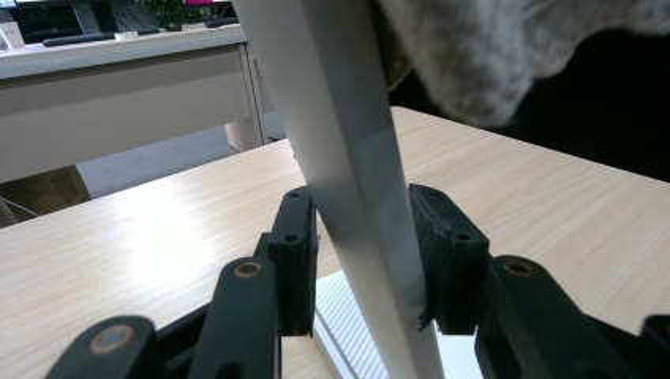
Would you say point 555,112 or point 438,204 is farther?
point 555,112

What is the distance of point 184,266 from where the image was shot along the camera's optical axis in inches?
12.66

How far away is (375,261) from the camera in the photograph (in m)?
0.074

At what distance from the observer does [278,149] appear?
0.545 meters

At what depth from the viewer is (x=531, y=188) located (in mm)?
390

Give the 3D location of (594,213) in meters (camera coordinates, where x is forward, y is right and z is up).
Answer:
(0.342, 0.262, -0.024)

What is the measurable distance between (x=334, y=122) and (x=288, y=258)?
0.107ft

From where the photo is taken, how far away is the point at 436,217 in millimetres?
85

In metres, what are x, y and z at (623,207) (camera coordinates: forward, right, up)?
(0.347, 0.295, -0.018)

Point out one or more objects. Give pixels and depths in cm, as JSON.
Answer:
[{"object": "cloth", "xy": [474, 56], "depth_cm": 5.4}]

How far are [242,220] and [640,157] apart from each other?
43.24 inches

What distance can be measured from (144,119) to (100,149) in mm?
216

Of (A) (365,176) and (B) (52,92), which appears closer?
(A) (365,176)

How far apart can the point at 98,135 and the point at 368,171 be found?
167.7 centimetres

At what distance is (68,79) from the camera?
1.272m

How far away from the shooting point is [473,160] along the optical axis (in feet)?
1.514

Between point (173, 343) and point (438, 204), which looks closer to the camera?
point (173, 343)

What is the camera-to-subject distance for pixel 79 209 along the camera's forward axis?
1.409 feet
